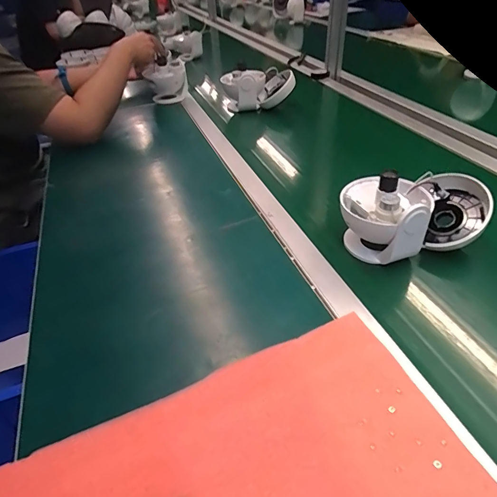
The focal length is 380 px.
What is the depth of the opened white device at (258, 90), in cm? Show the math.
Edge pixels: (222, 86), (296, 80)
Actual span ≈ 19.9 cm
Span in the image = sqrt((296 - 222)^2 + (86 - 80)^2) = 74 px
Depth = focal length * actual span / span in the image = 380 * 19.9 / 74 = 102.2 cm
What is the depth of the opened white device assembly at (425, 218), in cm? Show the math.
Edge pixels: (343, 234), (493, 202)
Actual span ≈ 21.7 cm
Span in the image = sqrt((493 - 343)^2 + (234 - 202)^2) = 153 px
Depth = focal length * actual span / span in the image = 380 * 21.7 / 153 = 53.9 cm
